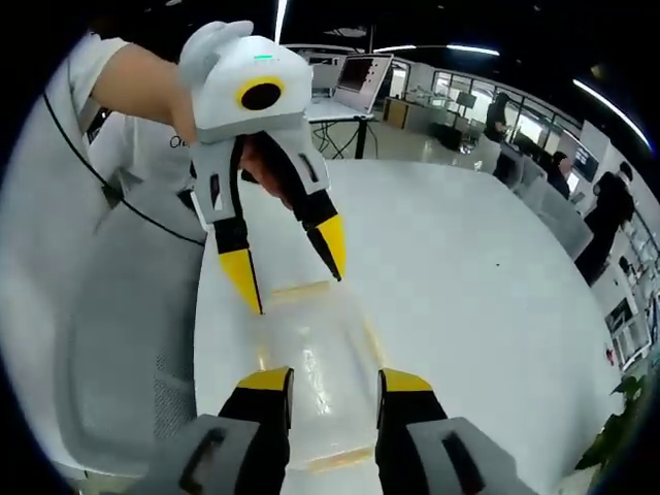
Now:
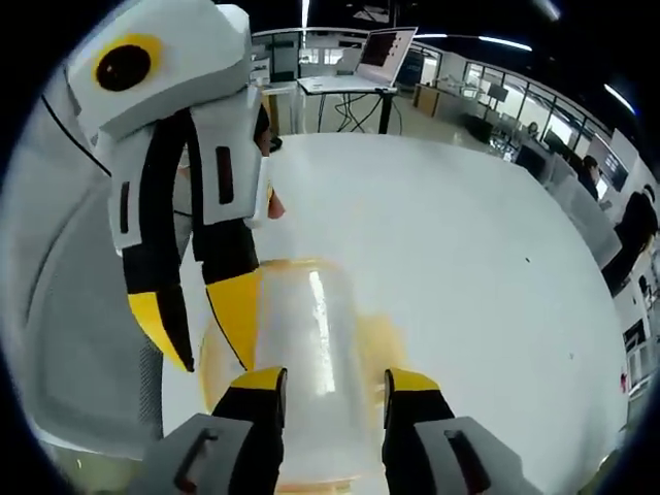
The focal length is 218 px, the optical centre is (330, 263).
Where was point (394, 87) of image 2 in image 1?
[371, 113]
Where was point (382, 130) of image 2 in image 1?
[358, 154]
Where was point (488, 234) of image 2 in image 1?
[461, 244]
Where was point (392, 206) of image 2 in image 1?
[377, 229]
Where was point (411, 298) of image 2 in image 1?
[402, 304]
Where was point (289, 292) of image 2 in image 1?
[304, 309]
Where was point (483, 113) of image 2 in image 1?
[452, 121]
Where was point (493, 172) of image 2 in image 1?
[463, 185]
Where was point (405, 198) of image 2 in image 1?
[388, 220]
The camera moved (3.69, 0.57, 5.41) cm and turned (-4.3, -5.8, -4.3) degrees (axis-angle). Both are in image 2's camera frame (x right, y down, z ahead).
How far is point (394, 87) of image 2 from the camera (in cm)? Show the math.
In image 1: (371, 113)
Lens distortion: too large to triangulate
Depth ≈ 45.8 cm
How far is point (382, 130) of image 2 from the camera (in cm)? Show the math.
In image 1: (358, 154)
Lens distortion: too large to triangulate
Depth ≈ 73.5 cm
